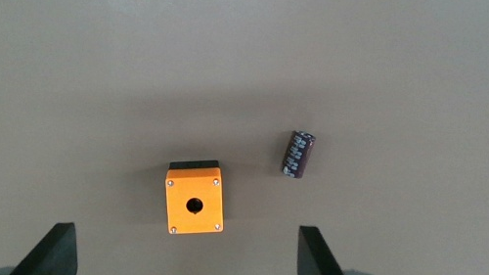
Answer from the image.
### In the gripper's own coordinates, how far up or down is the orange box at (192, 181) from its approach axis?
down: 8.6 centimetres

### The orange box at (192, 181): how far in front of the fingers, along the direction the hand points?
31.8 centimetres

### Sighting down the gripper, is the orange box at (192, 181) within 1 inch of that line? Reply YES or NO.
NO

